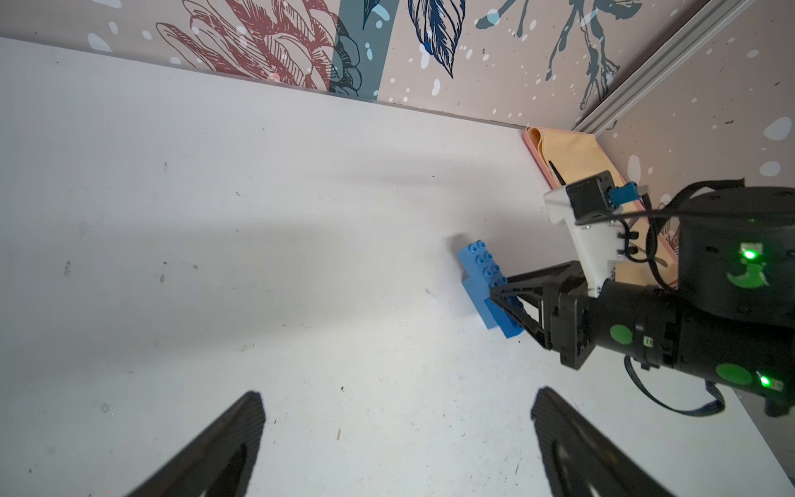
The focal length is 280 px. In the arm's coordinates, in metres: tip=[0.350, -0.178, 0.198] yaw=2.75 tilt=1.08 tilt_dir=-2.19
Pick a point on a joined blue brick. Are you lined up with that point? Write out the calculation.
Joined blue brick: pixel (484, 275)
Where the gripper would land if lowered vertically: (314, 419)
Gap right in the picture ≈ 0.168 m
Gap up in the picture ≈ 0.136 m
Picture right, in the arm's axes = (cos(yaw), sin(yaw)) = (cos(2.75), sin(2.75)) = (-0.924, 0.382)
Picture up, in the arm's axes = (-sin(yaw), cos(yaw)) = (-0.382, -0.924)
Move = gap right × picture right + gap up × picture up = 0.168 × (-0.924, 0.382) + 0.136 × (-0.382, -0.924) = (-0.207, -0.061) m
Target = tip + move = (0.350, -0.178) + (-0.207, -0.061) = (0.143, -0.239) m
Length of the move = √((-0.207)² + (-0.061)²) = 0.216 m
Lined up (within 0.02 m)? 0.216 ≥ 0.02, so no
